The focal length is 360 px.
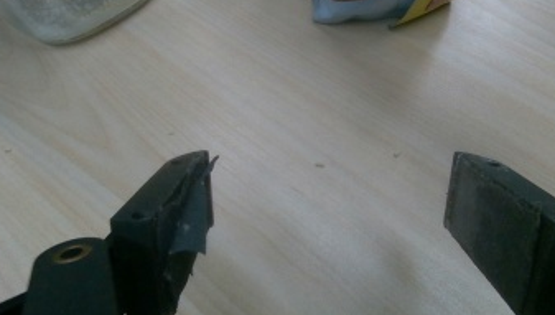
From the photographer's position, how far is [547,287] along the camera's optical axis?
0.063 metres

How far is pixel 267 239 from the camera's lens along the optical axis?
127 mm

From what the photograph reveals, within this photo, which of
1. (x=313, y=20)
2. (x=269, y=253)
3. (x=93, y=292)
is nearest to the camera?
(x=93, y=292)

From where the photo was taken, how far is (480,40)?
0.550ft

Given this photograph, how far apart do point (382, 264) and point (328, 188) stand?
3.3 cm

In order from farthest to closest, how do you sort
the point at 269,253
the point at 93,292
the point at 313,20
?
the point at 313,20 → the point at 269,253 → the point at 93,292

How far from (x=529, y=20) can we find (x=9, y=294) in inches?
9.83

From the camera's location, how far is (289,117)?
0.151 meters

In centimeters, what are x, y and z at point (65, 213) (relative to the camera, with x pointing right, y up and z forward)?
(-7.7, -2.0, 13.5)

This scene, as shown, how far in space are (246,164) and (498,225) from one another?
0.091 m

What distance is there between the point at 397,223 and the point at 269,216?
0.047 meters

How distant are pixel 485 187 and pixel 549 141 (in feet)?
0.304

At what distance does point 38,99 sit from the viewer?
0.524 feet

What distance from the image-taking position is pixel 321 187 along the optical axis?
13.6 cm

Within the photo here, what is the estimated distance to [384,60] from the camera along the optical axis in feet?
0.537

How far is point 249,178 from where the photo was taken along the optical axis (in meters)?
0.138

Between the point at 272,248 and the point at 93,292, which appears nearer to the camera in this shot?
the point at 93,292

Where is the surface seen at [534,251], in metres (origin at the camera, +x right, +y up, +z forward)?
(0.047, -0.017, 0.063)

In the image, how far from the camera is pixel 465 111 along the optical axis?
149mm

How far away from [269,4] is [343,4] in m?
0.044

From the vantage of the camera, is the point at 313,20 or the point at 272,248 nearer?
the point at 272,248

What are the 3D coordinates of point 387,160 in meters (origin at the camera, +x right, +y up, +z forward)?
(0.044, -0.001, 0.140)

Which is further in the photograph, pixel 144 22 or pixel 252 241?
pixel 144 22
